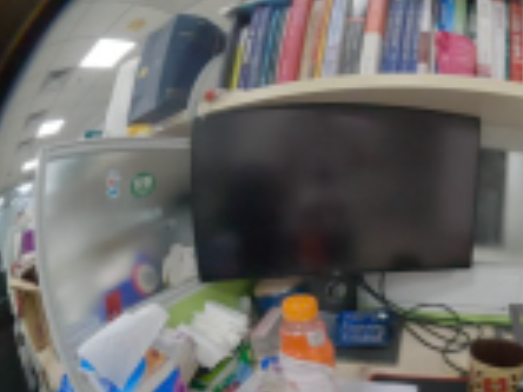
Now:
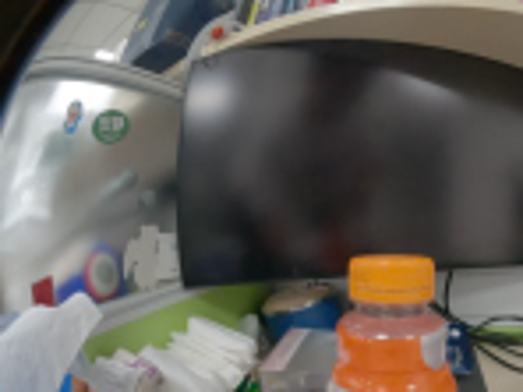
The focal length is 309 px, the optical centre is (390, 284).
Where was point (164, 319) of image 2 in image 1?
[189, 304]
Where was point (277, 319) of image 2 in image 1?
[263, 299]
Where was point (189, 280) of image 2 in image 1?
[204, 278]
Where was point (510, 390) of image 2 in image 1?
[417, 359]
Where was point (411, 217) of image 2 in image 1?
[352, 237]
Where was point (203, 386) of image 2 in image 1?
[216, 347]
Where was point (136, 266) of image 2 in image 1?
[169, 273]
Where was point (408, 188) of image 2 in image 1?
[350, 218]
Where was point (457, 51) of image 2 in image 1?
[396, 104]
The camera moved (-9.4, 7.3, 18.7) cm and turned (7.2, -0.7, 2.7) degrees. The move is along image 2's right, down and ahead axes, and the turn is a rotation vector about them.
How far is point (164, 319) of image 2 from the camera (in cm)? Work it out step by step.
Same point in image 1: (189, 304)
Lens distortion: too large to triangulate
Depth ≈ 30.6 cm
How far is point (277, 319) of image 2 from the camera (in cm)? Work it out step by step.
Same point in image 1: (263, 299)
Lens distortion: too large to triangulate
Depth ≈ 44.1 cm
